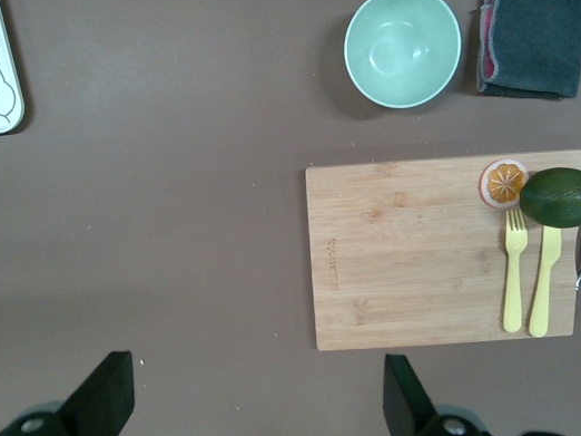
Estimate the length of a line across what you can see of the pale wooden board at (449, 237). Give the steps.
Physical size ≈ 23.7 cm
Opposite edges: (444, 158), (457, 343)
Apparent size = √((457 - 444)² + (343 - 158)²) = 185 px
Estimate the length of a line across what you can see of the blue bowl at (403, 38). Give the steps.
Physical size ≈ 11.8 cm
Opposite edges: (344, 46), (460, 46)
Apparent size = 460 - 344 = 116 px
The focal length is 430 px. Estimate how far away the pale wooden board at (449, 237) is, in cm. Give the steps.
Depth = focal length × physical size / apparent size = 430 × 23.7 / 185 = 55.1 cm
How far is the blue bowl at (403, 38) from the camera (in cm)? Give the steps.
Depth = focal length × physical size / apparent size = 430 × 11.8 / 116 = 43.7 cm
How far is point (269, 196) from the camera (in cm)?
52.9
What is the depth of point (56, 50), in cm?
49.9
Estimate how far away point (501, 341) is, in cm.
56.0
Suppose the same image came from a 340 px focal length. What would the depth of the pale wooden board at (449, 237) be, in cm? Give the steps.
Depth = focal length × physical size / apparent size = 340 × 23.7 / 185 = 43.6 cm
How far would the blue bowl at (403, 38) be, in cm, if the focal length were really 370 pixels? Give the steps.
Depth = focal length × physical size / apparent size = 370 × 11.8 / 116 = 37.6 cm
